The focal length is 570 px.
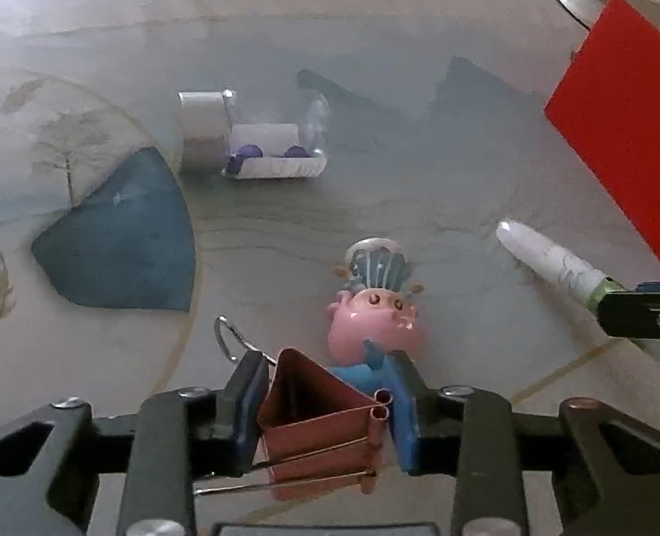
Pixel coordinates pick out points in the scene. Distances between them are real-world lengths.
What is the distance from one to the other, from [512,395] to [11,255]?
8.18 inches

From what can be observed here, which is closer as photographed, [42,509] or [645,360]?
[42,509]

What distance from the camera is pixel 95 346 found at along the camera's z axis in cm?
18.9

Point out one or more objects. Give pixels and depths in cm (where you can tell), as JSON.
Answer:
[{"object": "copper-red binder clip", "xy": [318, 426]}, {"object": "patterned table", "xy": [24, 40], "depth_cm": 27.4}, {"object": "pink pig figurine", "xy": [372, 318], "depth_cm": 19.3}]

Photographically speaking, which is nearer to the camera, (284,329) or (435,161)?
(284,329)

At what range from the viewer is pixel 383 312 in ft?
0.641

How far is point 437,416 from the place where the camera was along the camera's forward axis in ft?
0.342

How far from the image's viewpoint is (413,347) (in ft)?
0.646

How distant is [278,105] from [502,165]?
133mm

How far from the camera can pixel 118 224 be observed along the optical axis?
0.728 ft

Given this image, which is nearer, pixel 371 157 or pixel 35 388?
pixel 35 388

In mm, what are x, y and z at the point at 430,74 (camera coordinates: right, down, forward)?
(66, -127, 359)

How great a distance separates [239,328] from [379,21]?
27.7 cm

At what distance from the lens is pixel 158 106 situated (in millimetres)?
270

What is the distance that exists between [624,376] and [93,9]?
1.189 ft

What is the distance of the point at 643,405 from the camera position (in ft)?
0.788

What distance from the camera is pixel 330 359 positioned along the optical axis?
21.3cm

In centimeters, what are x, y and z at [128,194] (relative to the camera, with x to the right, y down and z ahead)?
(-8.6, -3.0, 23.3)
